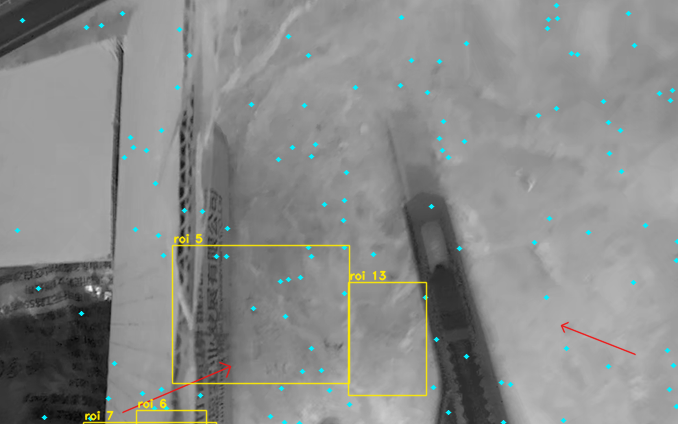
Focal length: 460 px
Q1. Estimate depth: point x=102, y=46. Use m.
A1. 0.198 m

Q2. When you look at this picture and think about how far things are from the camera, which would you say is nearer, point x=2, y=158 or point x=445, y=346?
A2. Point x=2, y=158

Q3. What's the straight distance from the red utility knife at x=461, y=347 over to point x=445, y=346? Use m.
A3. 0.008 m

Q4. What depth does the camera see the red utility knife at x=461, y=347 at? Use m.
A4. 0.265 m

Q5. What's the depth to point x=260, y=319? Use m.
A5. 0.300 m

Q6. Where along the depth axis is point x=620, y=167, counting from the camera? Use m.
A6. 0.281 m

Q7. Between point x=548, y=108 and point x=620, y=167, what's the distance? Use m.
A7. 0.044 m

